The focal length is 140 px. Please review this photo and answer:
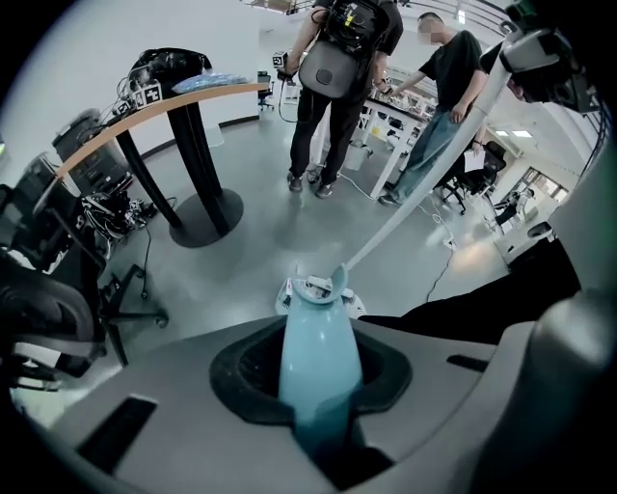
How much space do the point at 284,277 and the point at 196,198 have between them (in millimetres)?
1022

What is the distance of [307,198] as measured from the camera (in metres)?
1.162

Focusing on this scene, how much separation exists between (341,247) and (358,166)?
44.83 inches

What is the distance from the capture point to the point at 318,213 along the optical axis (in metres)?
1.087

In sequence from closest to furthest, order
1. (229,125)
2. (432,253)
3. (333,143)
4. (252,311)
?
(252,311), (333,143), (432,253), (229,125)

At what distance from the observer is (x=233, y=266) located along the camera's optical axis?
0.784 metres

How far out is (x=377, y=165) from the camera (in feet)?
5.709

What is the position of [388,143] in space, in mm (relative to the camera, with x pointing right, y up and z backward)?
(1621, 2068, -2348)

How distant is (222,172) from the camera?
4.065ft

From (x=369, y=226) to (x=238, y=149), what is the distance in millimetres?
1778

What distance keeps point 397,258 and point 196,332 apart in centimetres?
133.9

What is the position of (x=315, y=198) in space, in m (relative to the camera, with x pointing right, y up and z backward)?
(0.062, 0.399, -1.176)

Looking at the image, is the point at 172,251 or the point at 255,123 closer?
the point at 172,251

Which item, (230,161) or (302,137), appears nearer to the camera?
(302,137)

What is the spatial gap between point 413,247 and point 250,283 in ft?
4.058

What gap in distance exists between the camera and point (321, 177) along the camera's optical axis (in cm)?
108.6

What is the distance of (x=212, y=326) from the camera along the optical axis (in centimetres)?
60.0

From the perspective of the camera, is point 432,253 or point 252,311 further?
point 432,253

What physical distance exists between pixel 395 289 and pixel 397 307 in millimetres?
113

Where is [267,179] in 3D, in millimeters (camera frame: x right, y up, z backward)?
(-370, 602, -1232)

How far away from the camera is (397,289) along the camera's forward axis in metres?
0.844

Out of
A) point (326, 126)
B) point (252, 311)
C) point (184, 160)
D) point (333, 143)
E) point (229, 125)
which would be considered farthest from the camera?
point (229, 125)

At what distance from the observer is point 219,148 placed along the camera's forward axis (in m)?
1.524
